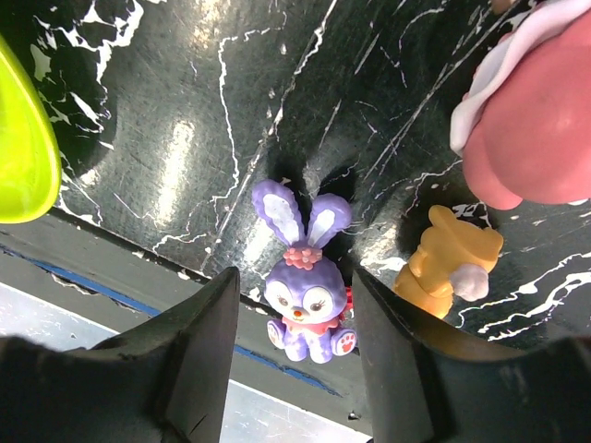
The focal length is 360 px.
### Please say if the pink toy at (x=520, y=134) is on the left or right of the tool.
Relative to the end effector, the pink toy at (x=520, y=134) falls on the right.

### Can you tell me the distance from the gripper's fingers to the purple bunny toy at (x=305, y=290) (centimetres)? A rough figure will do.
Straight-line range from the fingertips to the purple bunny toy at (x=305, y=290): 1 cm.

